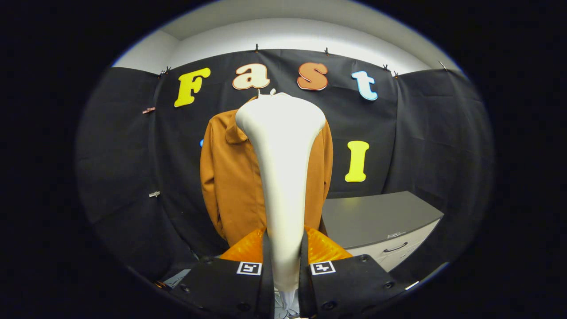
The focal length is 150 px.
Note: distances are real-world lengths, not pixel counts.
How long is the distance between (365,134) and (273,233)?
0.987 metres

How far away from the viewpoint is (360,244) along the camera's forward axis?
0.975 feet

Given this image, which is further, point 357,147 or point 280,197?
point 357,147

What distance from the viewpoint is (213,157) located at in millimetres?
411

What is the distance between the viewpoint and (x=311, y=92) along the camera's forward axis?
2.548 feet

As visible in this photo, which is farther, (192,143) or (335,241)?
(192,143)

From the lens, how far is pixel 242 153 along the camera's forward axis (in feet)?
1.317

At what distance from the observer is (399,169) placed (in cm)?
88.6

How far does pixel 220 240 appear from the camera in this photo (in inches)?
36.53

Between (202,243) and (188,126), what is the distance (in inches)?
42.71

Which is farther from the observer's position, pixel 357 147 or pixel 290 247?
pixel 357 147

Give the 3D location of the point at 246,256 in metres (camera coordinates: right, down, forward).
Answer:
(-0.028, 0.073, 0.080)

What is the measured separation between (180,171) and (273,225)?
961mm

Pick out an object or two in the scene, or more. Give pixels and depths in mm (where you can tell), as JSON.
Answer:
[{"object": "brown jacket", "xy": [230, 177], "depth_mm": 411}, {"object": "grey drawer cabinet", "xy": [376, 217], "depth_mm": 410}, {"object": "white garment steamer", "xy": [283, 150], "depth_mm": 107}, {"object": "black cloth wall", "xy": [128, 145]}]

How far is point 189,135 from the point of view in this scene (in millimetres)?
747

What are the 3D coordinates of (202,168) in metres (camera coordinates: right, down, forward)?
(-0.277, 0.010, 0.417)

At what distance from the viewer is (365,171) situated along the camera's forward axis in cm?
93.3

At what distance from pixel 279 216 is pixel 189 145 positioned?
912 millimetres
